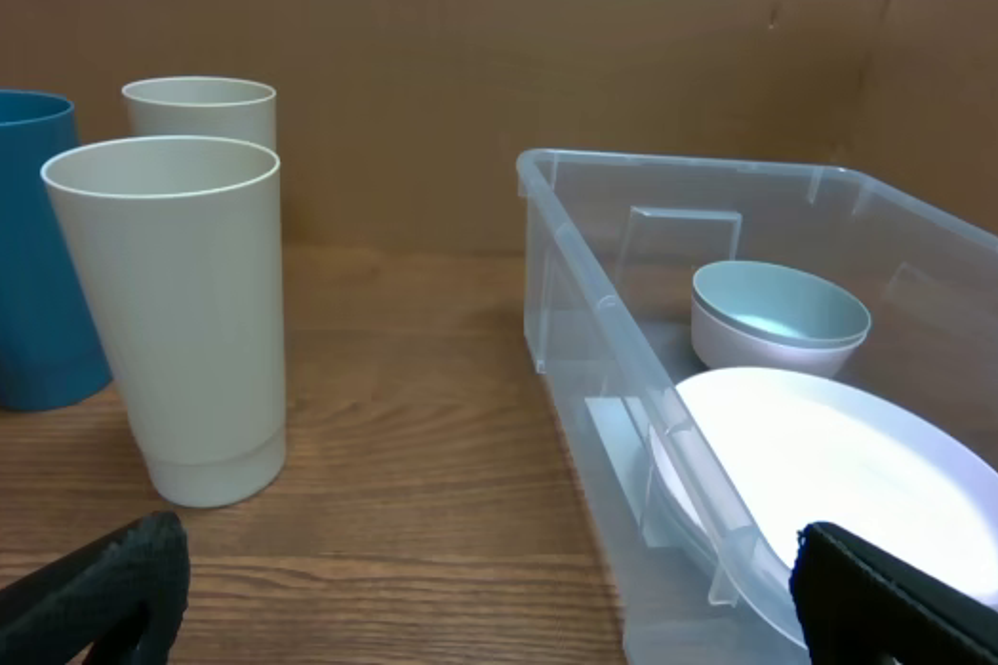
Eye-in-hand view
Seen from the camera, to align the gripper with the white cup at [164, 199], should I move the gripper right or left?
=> Left
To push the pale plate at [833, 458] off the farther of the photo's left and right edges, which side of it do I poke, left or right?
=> Right
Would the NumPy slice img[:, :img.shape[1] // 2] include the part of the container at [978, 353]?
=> No
